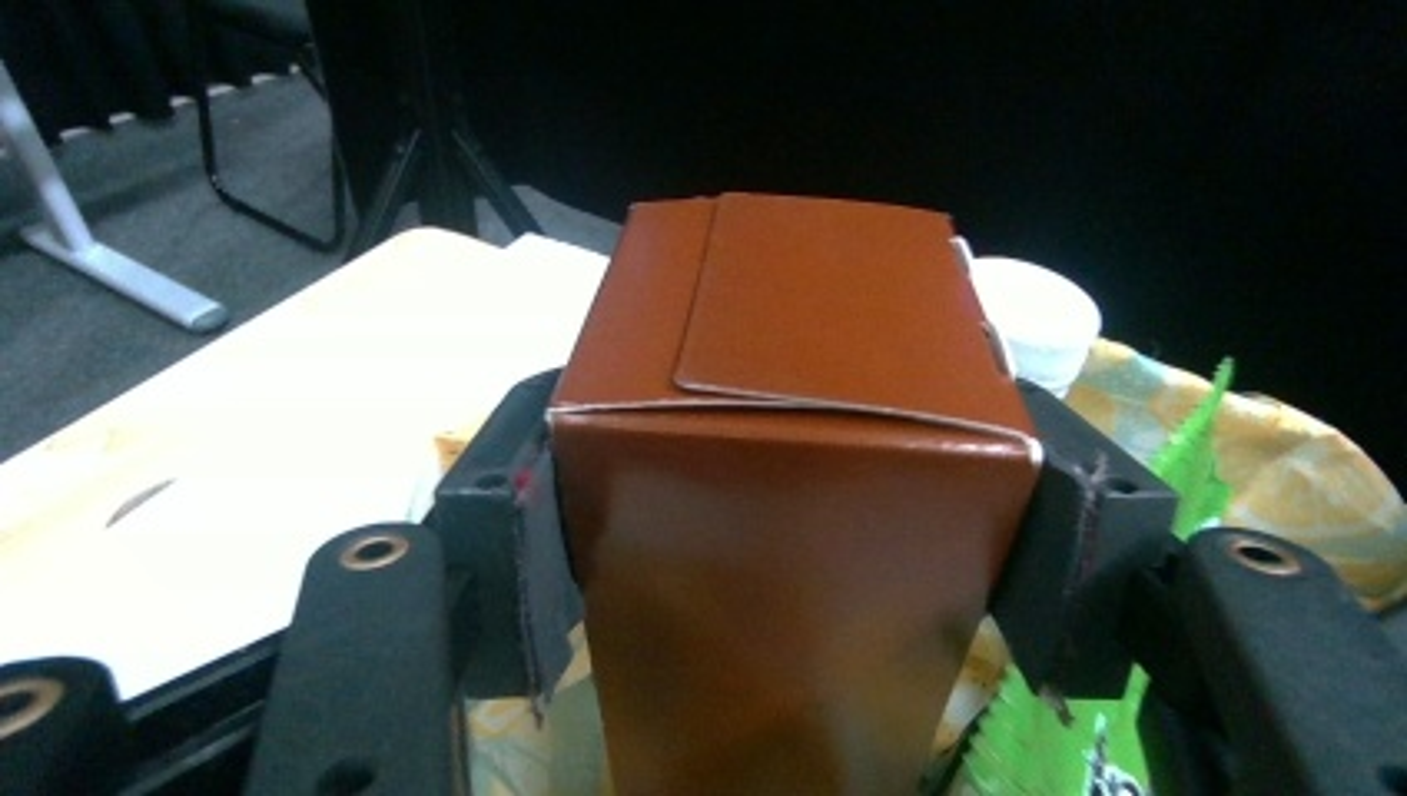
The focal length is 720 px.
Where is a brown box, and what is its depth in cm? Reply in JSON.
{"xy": [798, 449], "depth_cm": 7.6}
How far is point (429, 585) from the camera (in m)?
0.065
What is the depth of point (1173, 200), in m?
0.918
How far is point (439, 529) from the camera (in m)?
0.073
